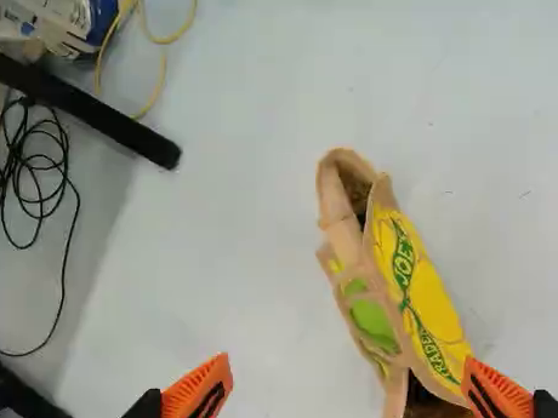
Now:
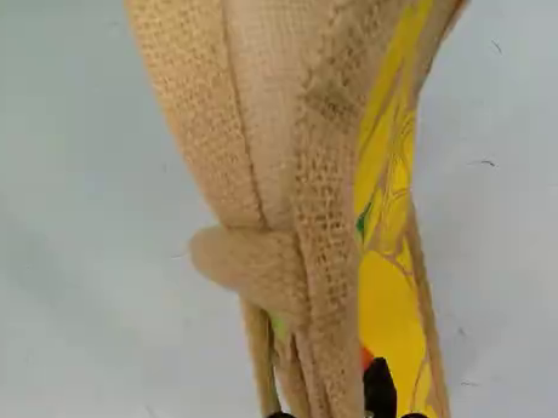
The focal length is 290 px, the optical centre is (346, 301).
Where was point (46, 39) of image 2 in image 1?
[170, 207]
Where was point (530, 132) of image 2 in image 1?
[470, 165]
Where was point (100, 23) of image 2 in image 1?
[199, 190]
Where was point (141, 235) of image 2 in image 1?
[245, 303]
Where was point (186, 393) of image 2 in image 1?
[291, 402]
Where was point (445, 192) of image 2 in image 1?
[426, 219]
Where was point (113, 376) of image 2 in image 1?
[243, 402]
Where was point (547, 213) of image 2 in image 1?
[503, 210]
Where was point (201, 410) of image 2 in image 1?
[304, 412]
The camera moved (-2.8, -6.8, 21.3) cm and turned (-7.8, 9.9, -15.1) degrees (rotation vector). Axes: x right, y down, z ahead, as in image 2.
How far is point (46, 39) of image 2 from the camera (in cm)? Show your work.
Match in image 1: (170, 207)
Lens distortion: too large to triangulate
Estimated depth ~ 41.0 cm
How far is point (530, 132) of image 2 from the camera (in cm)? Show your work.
Match in image 1: (470, 165)
Lens distortion: small
Without the rotation = (470, 165) rotated by (7.8, -9.9, 15.1) degrees = (456, 157)
Disparity in x = 456 - 530 = -74 px
Pixels from centre = 456 - 346 = 110 px
Depth = (focal length * move right - pixels from centre * move ahead) / disparity = (290 * (-2.8) - 110 * 21.3) / (-74) = (-812 - 2343) / (-74) = -3155 / (-74) = 42.6 cm
